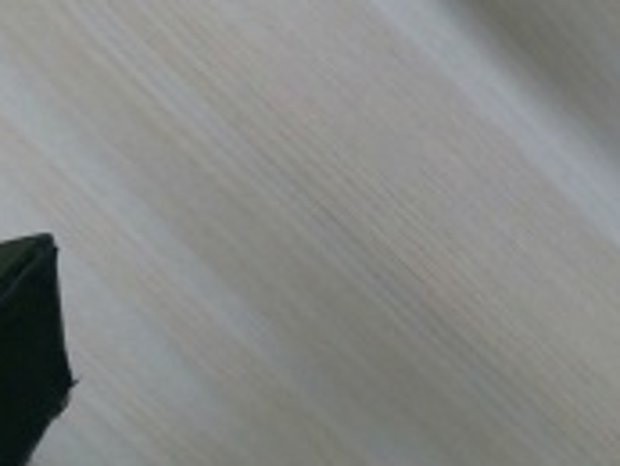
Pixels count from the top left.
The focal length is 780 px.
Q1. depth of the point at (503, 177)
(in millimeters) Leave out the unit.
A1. 190

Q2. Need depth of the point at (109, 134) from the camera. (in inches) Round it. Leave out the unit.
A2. 7

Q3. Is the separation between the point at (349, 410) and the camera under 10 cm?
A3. no

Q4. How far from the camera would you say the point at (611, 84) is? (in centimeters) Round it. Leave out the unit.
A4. 19

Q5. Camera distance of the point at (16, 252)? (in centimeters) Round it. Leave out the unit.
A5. 9

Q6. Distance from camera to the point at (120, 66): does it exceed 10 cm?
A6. yes

